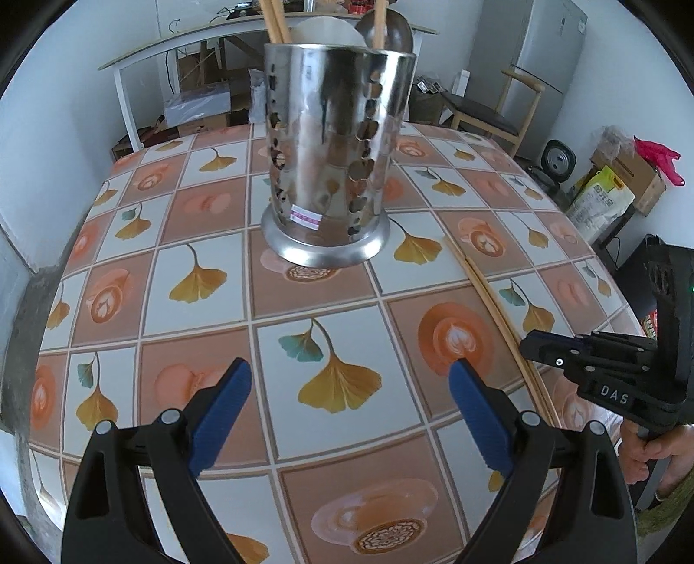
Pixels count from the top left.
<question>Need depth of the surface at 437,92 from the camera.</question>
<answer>1.445 meters</answer>
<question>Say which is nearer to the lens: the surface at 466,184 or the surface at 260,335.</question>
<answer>the surface at 260,335</answer>
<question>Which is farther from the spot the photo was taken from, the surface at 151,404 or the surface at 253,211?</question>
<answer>the surface at 253,211</answer>
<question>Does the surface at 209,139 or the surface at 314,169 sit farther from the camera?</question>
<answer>the surface at 209,139</answer>
